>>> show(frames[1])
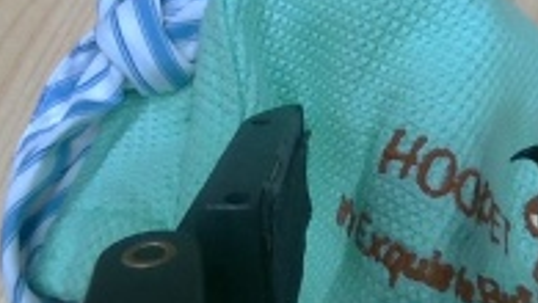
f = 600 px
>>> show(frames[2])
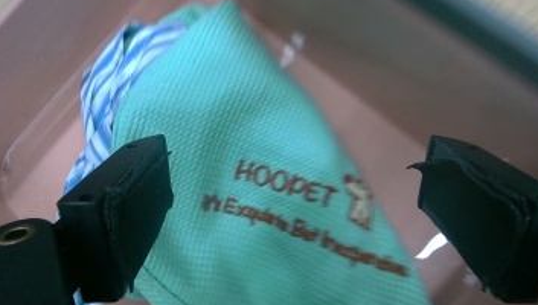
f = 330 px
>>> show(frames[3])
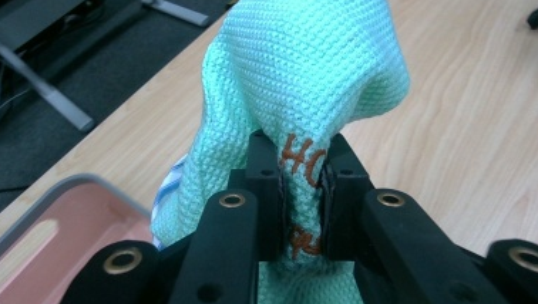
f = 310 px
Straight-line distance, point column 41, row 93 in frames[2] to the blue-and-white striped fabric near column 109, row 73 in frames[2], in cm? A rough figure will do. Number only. 6
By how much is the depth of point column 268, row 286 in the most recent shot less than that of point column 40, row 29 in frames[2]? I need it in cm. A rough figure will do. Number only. 8
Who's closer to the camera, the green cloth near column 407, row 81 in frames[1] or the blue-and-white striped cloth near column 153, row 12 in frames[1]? green cloth
